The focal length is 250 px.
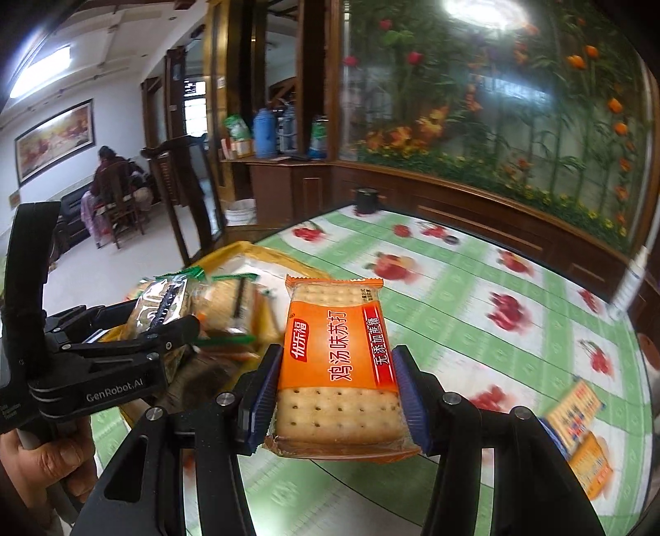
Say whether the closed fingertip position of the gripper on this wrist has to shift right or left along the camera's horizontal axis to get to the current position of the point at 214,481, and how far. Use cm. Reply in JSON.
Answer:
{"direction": "left", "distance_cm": 3.0}

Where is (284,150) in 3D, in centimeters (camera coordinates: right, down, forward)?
(-35.4, -90.0, 152.5)

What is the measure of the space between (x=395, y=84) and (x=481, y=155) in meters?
0.563

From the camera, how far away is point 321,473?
0.544 feet

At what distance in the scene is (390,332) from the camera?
29.8 centimetres

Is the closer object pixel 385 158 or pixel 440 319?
pixel 440 319

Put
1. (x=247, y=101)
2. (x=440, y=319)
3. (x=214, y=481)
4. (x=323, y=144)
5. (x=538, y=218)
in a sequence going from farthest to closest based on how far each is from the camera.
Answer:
(x=247, y=101) > (x=323, y=144) > (x=538, y=218) > (x=440, y=319) > (x=214, y=481)

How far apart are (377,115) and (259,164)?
804mm

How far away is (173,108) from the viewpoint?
2.242 metres

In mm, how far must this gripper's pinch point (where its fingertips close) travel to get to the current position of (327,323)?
17

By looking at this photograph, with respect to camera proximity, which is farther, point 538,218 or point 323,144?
point 323,144

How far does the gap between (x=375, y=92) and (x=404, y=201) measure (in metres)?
0.636

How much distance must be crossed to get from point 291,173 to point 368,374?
147.3 centimetres

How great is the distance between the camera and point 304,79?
3.828 feet

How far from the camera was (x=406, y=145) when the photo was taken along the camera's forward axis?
111.0 centimetres

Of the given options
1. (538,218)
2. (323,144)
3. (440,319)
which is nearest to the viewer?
(440,319)

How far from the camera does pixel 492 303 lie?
13.30 inches

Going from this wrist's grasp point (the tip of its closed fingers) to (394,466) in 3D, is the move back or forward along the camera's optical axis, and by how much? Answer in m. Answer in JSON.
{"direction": "forward", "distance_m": 0.040}

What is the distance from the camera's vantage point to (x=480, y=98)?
775 mm

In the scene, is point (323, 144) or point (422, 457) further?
point (323, 144)

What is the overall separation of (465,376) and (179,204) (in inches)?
158.31

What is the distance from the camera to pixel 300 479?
0.527 ft

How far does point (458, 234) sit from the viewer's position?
522 millimetres

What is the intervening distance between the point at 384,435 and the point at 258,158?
1.793 m

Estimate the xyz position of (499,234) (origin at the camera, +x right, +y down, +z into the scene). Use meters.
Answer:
(0.773, -0.231, 1.006)

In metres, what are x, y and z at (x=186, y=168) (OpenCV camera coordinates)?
(-0.613, -0.472, 0.825)

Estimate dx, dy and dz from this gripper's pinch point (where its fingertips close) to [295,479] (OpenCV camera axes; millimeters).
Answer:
(-35, 123, 31)
